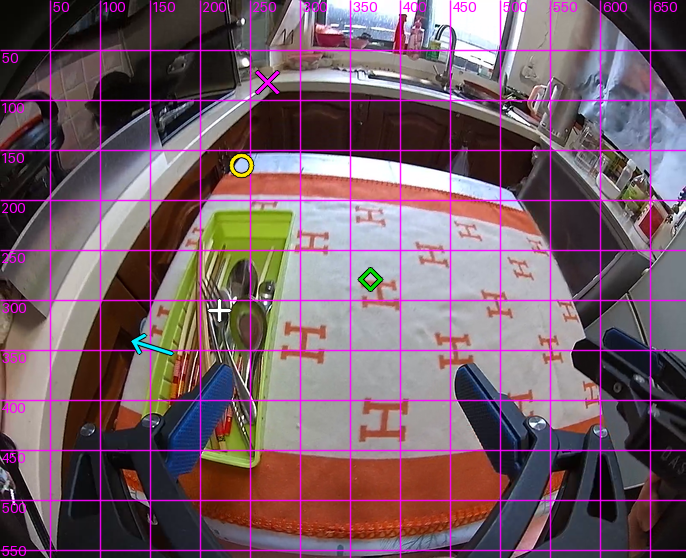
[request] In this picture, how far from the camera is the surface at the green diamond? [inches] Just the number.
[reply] 13.2
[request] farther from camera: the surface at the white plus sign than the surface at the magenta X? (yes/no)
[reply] no
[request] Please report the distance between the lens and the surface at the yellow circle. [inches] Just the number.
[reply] 19.4
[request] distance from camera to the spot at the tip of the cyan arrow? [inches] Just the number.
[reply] 11.8
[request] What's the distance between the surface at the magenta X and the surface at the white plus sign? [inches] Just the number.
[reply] 33.3
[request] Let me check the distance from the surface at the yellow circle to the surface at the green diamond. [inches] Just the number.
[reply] 15.4
